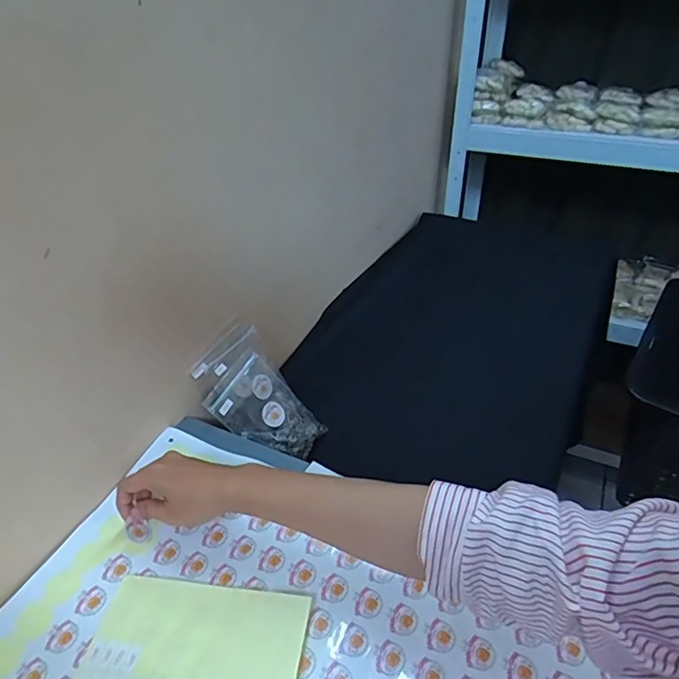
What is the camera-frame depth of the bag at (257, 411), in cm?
60.4
